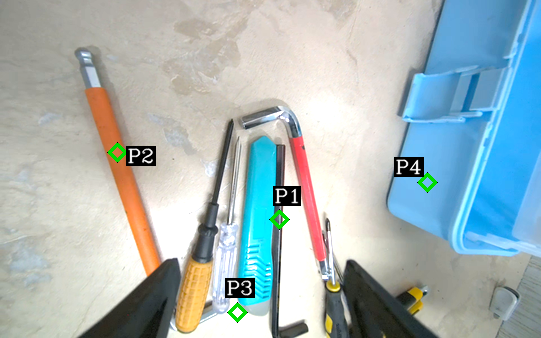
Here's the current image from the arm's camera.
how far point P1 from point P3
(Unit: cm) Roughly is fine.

10 centimetres.

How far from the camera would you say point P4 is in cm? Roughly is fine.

19 centimetres.

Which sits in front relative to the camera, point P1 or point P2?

Point P2.

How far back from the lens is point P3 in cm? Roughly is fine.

19 centimetres.

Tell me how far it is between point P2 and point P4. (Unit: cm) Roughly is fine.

27 centimetres.

